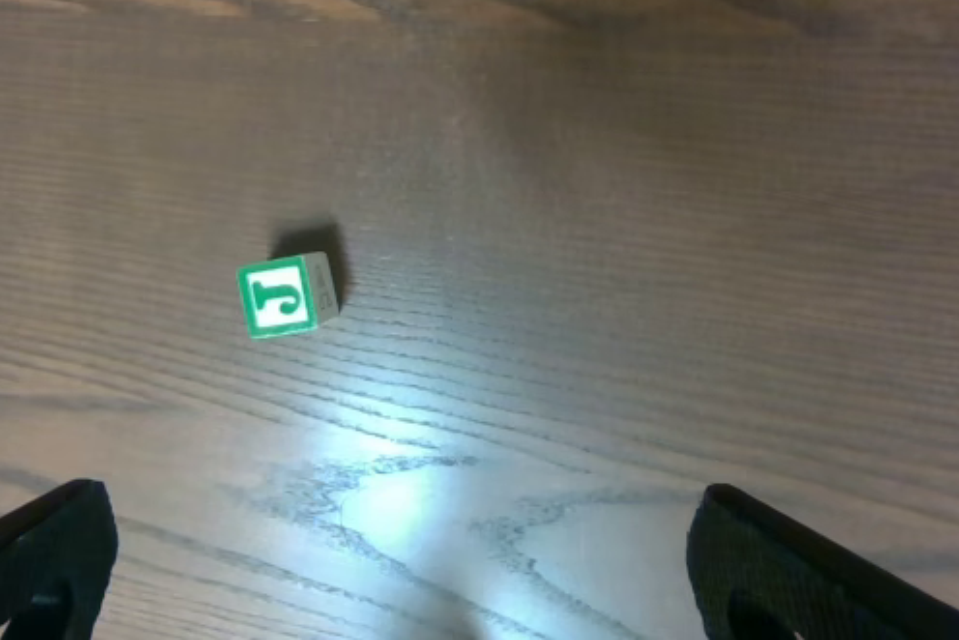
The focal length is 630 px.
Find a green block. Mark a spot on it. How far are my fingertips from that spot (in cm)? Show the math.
Where the fingertips would meet: pixel (388, 515), depth ≈ 9.5 cm
Green block: pixel (289, 300), depth ≈ 24.7 cm
Forward = object depth - fingertip depth = 24.7 - 9.5 = 15.2 cm
Right of the fingertips ≈ -4.1 cm
Down from the fingertips ≈ -3.1 cm
Total distance = √(forward² + right² + down²) = √(15.2² + (-4.1)² + (-3.1)²) = 16.0 cm
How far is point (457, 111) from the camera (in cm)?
25.9
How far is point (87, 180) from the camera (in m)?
0.295
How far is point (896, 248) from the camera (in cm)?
23.2
